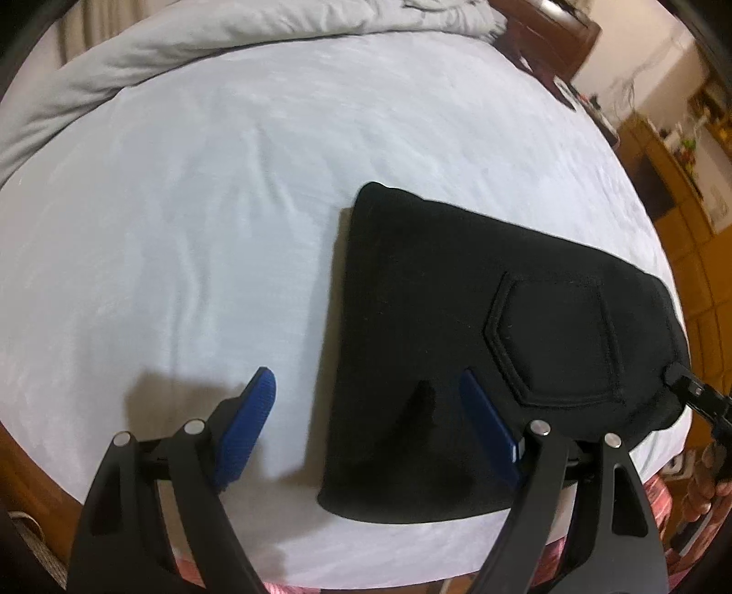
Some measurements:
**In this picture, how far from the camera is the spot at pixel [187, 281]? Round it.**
The spot at pixel [187, 281] sits about 17 cm away.

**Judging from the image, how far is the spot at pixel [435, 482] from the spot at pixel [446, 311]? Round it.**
~10 cm

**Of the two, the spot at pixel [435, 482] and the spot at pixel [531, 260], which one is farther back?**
The spot at pixel [531, 260].

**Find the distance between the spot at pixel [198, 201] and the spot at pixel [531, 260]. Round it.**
Roughly 27 cm.

